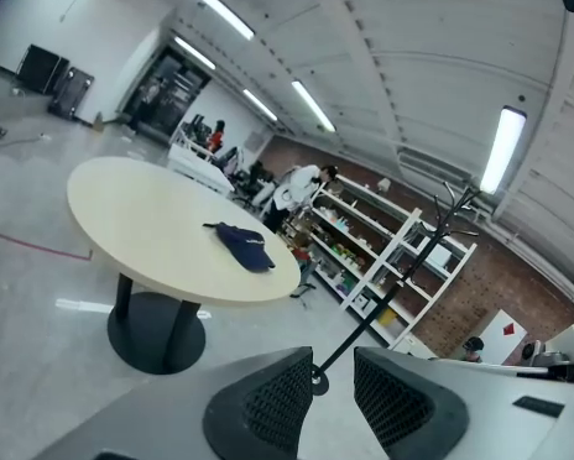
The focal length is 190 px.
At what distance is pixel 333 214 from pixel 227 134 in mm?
4475

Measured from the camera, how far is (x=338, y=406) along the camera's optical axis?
3.176 ft

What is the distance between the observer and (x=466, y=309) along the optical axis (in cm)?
189.3

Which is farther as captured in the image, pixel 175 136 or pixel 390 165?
pixel 175 136

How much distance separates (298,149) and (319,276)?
425.7 cm

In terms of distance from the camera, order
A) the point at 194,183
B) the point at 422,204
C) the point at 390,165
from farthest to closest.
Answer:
1. the point at 390,165
2. the point at 422,204
3. the point at 194,183

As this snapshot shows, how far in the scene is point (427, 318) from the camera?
7.478 feet

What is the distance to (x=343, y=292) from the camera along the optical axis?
2846 millimetres

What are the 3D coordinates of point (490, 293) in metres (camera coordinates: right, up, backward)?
(3.100, -0.906, -1.710)

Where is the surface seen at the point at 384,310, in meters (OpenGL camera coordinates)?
(1.465, -1.245, -2.435)

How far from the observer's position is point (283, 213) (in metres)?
2.476

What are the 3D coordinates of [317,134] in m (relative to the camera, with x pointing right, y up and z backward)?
(0.785, 2.825, -5.251)

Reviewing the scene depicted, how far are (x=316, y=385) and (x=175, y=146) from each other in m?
2.410

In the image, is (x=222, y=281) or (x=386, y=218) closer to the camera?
(x=222, y=281)

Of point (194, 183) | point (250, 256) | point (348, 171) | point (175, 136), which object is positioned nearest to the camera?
point (250, 256)

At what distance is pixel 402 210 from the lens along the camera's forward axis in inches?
101.92

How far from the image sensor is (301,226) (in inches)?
154.57

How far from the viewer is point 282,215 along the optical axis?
97.99 inches

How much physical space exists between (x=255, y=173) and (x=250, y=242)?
445.2 centimetres

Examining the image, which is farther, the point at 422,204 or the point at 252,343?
the point at 422,204

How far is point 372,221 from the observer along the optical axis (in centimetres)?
287.6

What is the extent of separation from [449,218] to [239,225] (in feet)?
3.960

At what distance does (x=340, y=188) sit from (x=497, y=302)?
12.641ft
